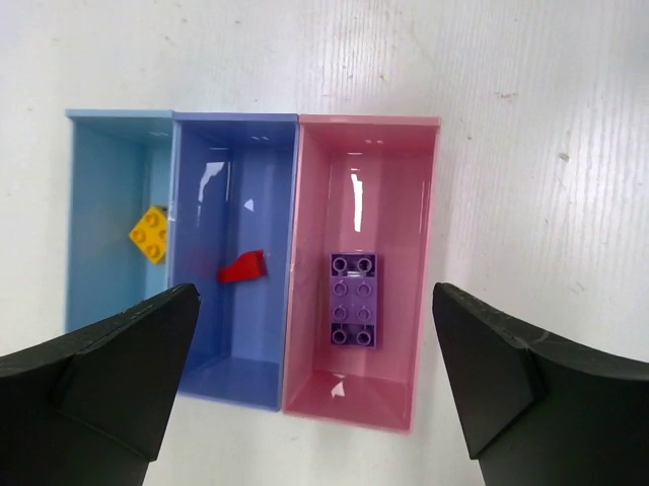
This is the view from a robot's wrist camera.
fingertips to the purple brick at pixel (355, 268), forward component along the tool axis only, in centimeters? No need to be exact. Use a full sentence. Along where the gripper points, the separation between its tips and the purple brick at pixel (355, 268) is 7 cm.
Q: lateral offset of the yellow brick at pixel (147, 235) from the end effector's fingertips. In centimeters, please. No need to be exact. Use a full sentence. The off-center distance of the yellow brick at pixel (147, 235) from the gripper centerline is 13 cm left.
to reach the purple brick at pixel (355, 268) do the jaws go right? Yes.
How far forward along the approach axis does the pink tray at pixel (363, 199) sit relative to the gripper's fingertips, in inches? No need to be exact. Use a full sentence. The gripper's remaining advance to be level with the pink tray at pixel (363, 199) is 5 in.
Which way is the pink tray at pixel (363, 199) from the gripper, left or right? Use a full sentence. The lateral correction needed for the pink tray at pixel (363, 199) is to the right.
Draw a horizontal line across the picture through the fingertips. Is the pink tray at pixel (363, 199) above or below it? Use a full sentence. In the picture, the pink tray at pixel (363, 199) is above the fingertips.
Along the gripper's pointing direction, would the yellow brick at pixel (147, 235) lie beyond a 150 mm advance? No.
